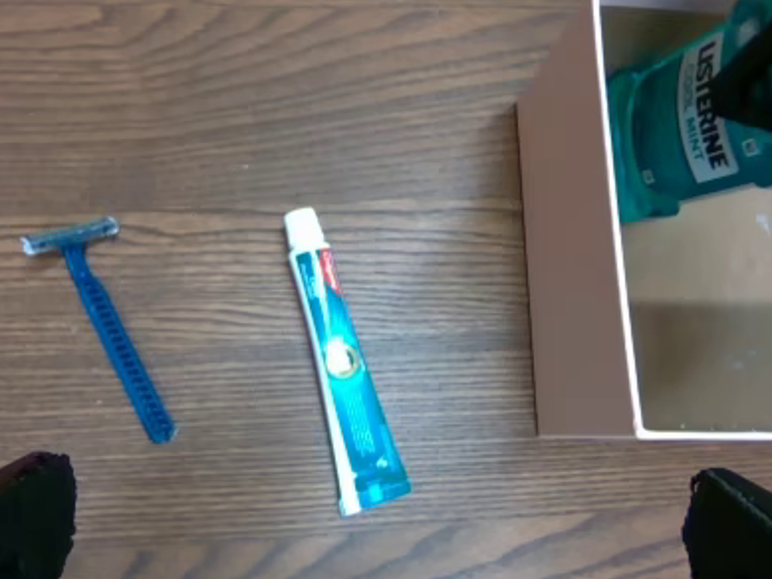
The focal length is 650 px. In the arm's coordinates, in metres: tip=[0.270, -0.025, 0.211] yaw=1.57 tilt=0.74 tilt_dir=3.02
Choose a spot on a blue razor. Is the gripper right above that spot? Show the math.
Blue razor: at (72, 238)
Spot straight below the gripper: (321, 460)
Gap right in the picture ≈ -0.122 m
Gap up in the picture ≈ 0.100 m
Picture right, in the arm's axes = (cos(yaw), sin(yaw)) = (cos(1.57), sin(1.57)) = (0.001, 1.000)
Picture up, in the arm's axes = (-sin(yaw), cos(yaw)) = (-1.000, 0.001)
Move = gap right * picture right + gap up * picture up = -0.122 * (0.001, 1.000) + 0.100 * (-1.000, 0.001) = (-0.100, -0.122) m
Goal = tip + move = (0.270, -0.025) + (-0.100, -0.122) = (0.170, -0.147) m
Distance to move = sqrt((-0.100)^2 + (-0.122)^2) = 0.158 m
Lined up (within 0.02 m)? 0.158 >= 0.02, so no
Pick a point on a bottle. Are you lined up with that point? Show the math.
Bottle: at (689, 153)
Spot straight below the gripper: (321, 460)
Gap right in the picture ≈ 0.144 m
Gap up in the picture ≈ 0.123 m
Picture right, in the arm's axes = (cos(yaw), sin(yaw)) = (cos(1.57), sin(1.57)) = (0.001, 1.000)
Picture up, in the arm's axes = (-sin(yaw), cos(yaw)) = (-1.000, 0.001)
Move = gap right * picture right + gap up * picture up = 0.144 * (0.001, 1.000) + 0.123 * (-1.000, 0.001) = (-0.123, 0.144) m
Goal = tip + move = (0.270, -0.025) + (-0.123, 0.144) = (0.147, 0.119) m
Distance to move = sqrt((-0.123)^2 + 0.144^2) = 0.189 m
Lined up (within 0.02 m)? 0.189 >= 0.02, so no
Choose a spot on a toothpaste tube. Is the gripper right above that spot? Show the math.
Toothpaste tube: at (372, 478)
Spot straight below the gripper: (321, 460)
Gap right in the picture ≈ 0.023 m
Gap up in the picture ≈ -0.008 m
Picture right, in the arm's axes = (cos(yaw), sin(yaw)) = (cos(1.57), sin(1.57)) = (0.001, 1.000)
Picture up, in the arm's axes = (-sin(yaw), cos(yaw)) = (-1.000, 0.001)
Move = gap right * picture right + gap up * picture up = 0.023 * (0.001, 1.000) + (-0.008) * (-1.000, 0.001) = (0.008, 0.023) m
Goal = tip + move = (0.270, -0.025) + (0.008, 0.023) = (0.278, -0.002) m
Distance to move = sqrt(0.008^2 + 0.023^2) = 0.024 m
Lined up (within 0.02 m)? 0.024 >= 0.02, so no
